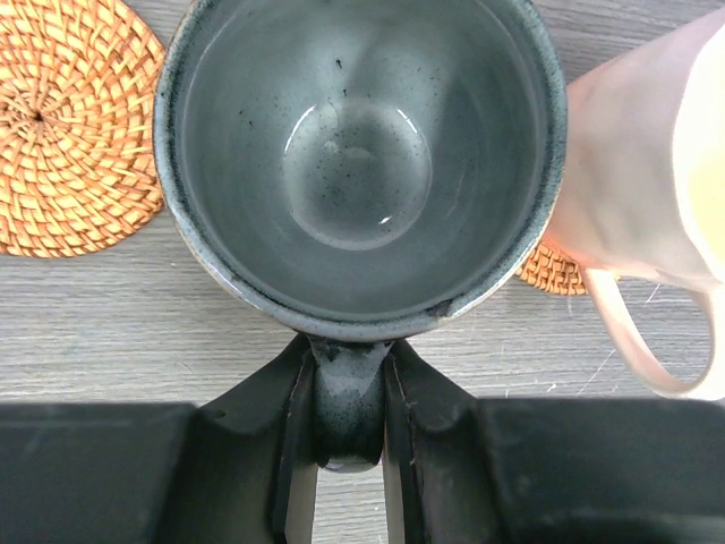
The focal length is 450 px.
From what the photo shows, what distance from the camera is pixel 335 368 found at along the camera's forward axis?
10.6 centimetres

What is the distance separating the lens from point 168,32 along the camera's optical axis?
17.2cm

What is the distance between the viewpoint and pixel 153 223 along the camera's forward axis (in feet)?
0.592

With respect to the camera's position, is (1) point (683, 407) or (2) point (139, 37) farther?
(2) point (139, 37)

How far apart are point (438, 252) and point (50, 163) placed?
0.150 metres

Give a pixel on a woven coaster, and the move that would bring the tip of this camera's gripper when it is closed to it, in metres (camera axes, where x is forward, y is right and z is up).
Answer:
(68, 126), offset (0.016, -0.106, 0.074)

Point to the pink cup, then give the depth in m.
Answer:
(646,193), 0.125 m

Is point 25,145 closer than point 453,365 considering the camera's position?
Yes

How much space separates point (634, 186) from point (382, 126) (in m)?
0.076

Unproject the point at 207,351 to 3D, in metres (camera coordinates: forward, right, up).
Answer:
(0.192, -0.064, -0.032)

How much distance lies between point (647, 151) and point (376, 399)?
0.101 meters

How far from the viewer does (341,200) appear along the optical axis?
12.7cm

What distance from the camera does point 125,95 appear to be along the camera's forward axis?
167mm

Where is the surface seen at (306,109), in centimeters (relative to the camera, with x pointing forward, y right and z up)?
(12.2, -1.4, 4.6)

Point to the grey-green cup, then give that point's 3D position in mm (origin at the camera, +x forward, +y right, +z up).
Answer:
(357, 149), at (126, 0, 36)

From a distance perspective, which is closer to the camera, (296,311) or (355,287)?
(296,311)

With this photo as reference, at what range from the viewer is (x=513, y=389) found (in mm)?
224

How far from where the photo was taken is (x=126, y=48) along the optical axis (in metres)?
0.166

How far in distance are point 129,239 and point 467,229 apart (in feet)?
0.452

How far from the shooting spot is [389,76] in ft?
0.381
